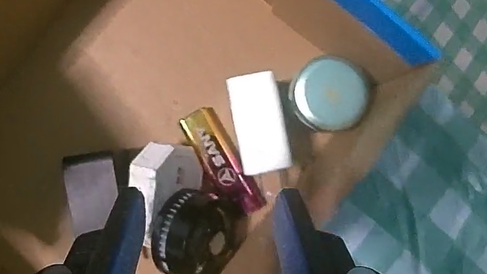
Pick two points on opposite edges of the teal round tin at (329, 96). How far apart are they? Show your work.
Physical size ≈ 4.4 cm
Edges: (306, 125), (355, 65)
Apparent size = √((355 − 306)² + (125 − 65)²) = 77 px
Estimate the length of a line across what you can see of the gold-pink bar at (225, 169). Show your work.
Physical size ≈ 8.0 cm
Edges: (193, 112), (251, 213)
Apparent size = √((251 − 193)² + (213 − 112)²) = 116 px
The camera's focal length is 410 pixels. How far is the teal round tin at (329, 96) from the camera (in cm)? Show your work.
Distance = focal length × physical size ÷ apparent size = 410 × 4.4 ÷ 77 = 23.4 cm
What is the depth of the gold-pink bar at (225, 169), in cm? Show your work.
Distance = focal length × physical size ÷ apparent size = 410 × 8.0 ÷ 116 = 28.3 cm
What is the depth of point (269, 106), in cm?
23.5
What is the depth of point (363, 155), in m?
0.184
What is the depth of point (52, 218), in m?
0.287
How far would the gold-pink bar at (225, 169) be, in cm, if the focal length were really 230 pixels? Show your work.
Distance = focal length × physical size ÷ apparent size = 230 × 8.0 ÷ 116 = 15.9 cm
